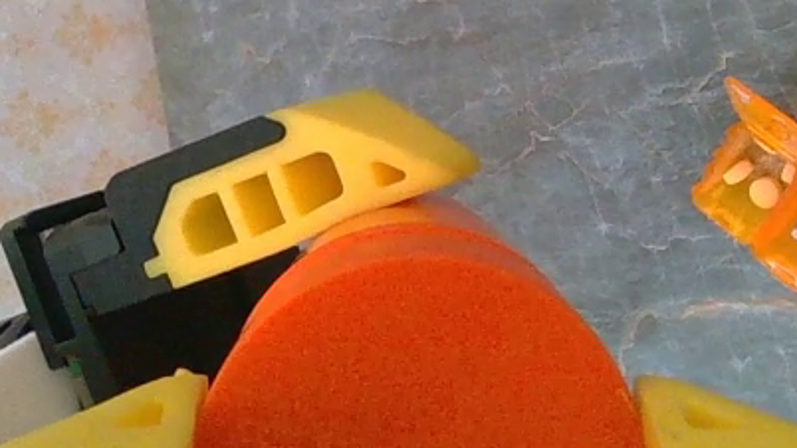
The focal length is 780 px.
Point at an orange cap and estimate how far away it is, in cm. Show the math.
Position in the image: (419, 441)
Edges: (203, 409), (635, 409)
Size in pixels = 635 - 203 = 432 px
True size: about 4.5 cm
Depth = focal length * true size / size in pixels = 780 * 4.5 / 432 = 8.1 cm
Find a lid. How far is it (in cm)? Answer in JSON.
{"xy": [776, 129], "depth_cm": 24.0}
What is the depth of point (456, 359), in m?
0.08
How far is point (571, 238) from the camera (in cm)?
36.8
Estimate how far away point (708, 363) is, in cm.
32.6
